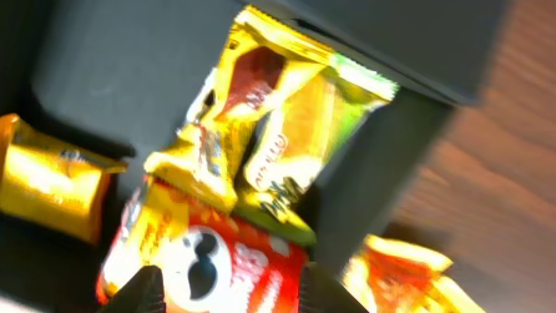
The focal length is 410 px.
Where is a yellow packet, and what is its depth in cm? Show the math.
Position in the image: (47, 178)
Edge pixels: (32, 219), (62, 141)
Size in the image = √((62 − 32)² + (219 − 141)²) = 84 px
True size ≈ 5.0 cm
Distance from the camera = focal length × true size ÷ size in the image = 410 × 5.0 ÷ 84 = 24.4 cm
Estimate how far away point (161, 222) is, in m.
0.203
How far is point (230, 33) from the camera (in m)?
0.229
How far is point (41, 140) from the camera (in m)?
0.237
